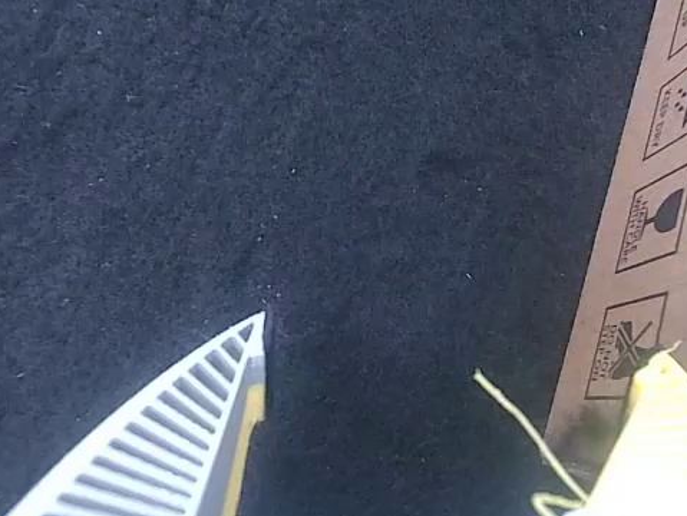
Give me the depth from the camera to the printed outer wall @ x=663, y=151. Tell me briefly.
Looks like 160mm.

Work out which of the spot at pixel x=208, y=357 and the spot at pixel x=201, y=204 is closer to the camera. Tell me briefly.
The spot at pixel x=208, y=357 is in front.

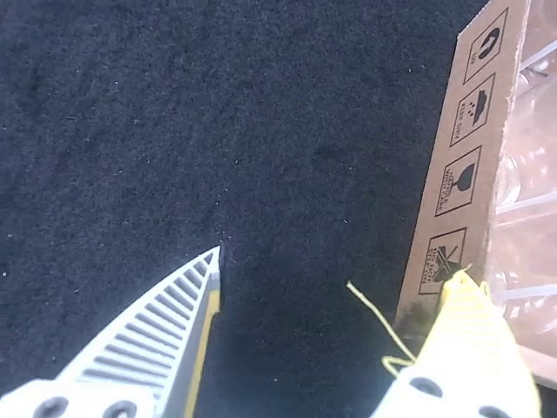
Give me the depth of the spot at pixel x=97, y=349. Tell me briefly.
Looks like 88mm.

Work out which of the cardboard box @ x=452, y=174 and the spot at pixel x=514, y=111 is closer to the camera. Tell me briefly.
The cardboard box @ x=452, y=174 is in front.

